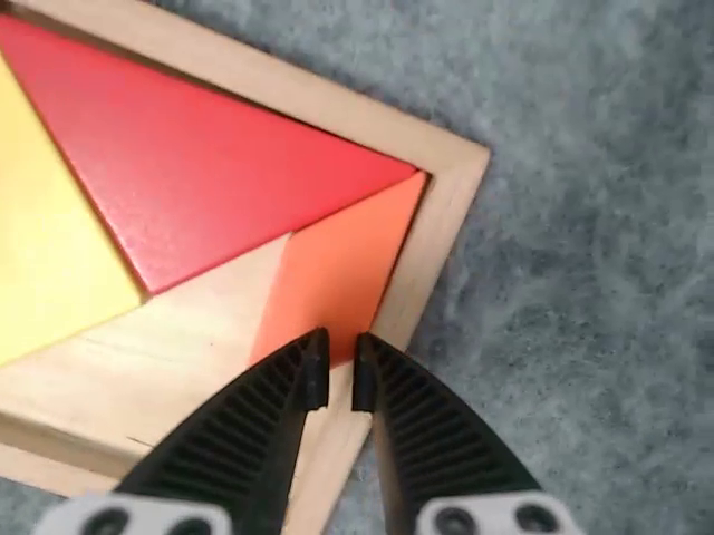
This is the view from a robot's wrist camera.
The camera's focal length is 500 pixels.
Input: Where along the depth axis is the spot at (685, 231), counting from the camera? Give it in mm.
Output: Approximately 129 mm
Input: Where along the depth axis is the spot at (669, 320), counting from the camera? Give it in mm.
Output: Approximately 134 mm
Input: Where along the depth axis is the spot at (375, 402), counting from the camera? Give it in mm.
Output: Approximately 109 mm
Input: Where along the depth axis is the spot at (272, 120), counting from the camera? Give it in mm.
Output: Approximately 117 mm
